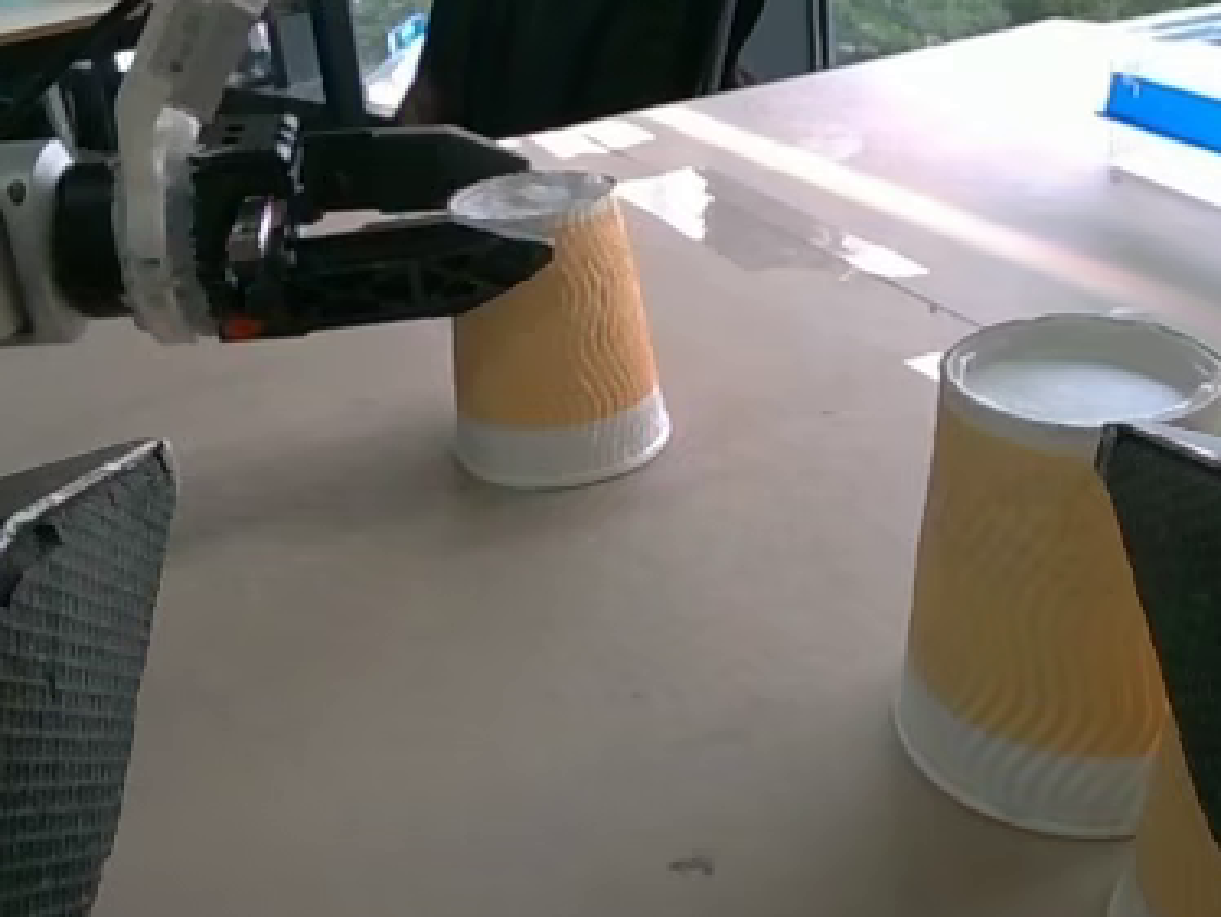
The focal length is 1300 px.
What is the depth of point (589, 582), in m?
0.354
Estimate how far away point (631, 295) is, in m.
0.399
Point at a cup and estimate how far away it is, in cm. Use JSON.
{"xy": [559, 406], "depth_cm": 39.2}
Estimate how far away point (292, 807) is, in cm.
28.9
